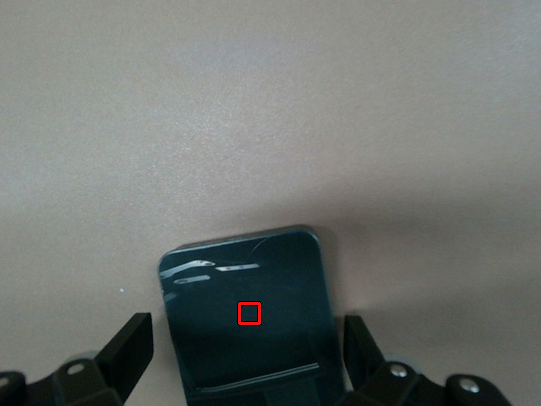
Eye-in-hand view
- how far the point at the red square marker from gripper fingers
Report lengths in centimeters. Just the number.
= 3
